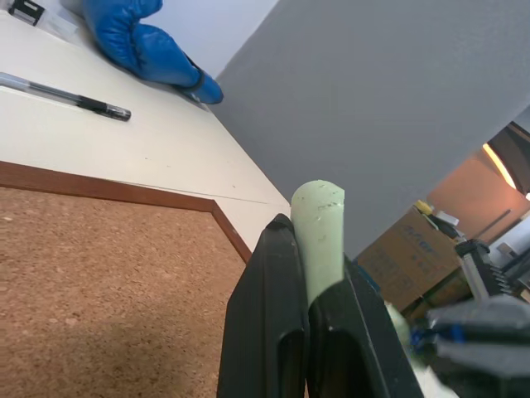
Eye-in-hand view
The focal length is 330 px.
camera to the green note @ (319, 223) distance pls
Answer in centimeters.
7.6
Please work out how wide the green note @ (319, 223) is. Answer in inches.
0.4
